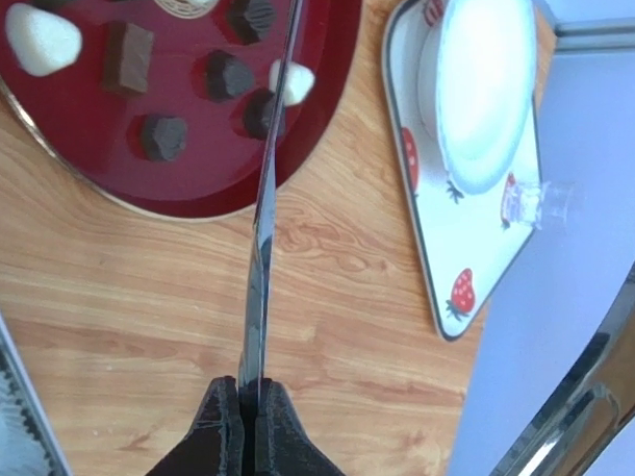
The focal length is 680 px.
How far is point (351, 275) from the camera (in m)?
0.582
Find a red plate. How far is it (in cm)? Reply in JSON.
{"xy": [199, 186], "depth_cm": 42.7}
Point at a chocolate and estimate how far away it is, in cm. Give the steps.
Position in the image: (130, 41)
Edges: (123, 96), (132, 24)
Apparent size = √((132 - 123)² + (96 - 24)²) = 73 px
Real size ≈ 3.7 cm
Distance from the camera = focal length × real size / apparent size = 680 × 3.7 / 73 = 34.5 cm
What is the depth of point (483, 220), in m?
0.747
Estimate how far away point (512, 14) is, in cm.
62.4
